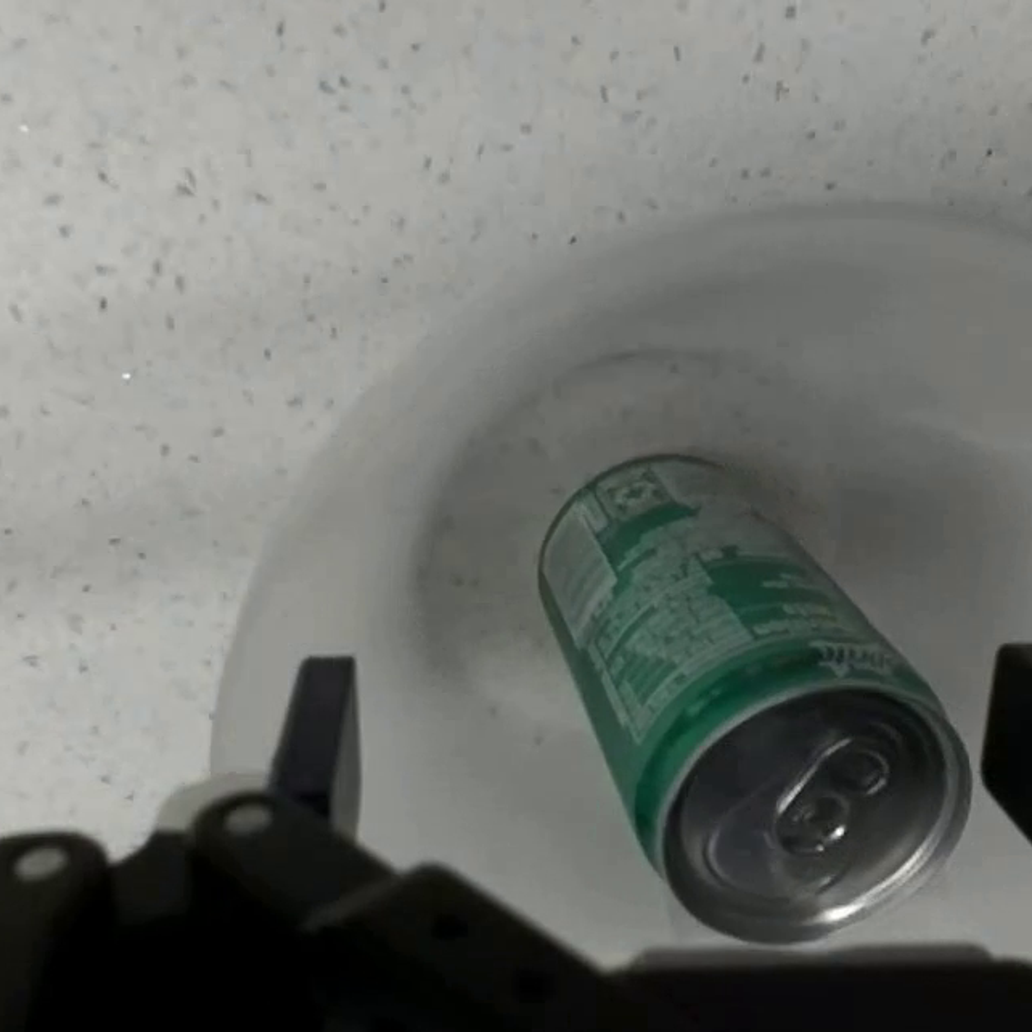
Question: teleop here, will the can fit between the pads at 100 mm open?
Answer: Yes.

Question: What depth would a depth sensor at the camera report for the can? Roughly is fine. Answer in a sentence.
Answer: Its depth is about 211 mm.

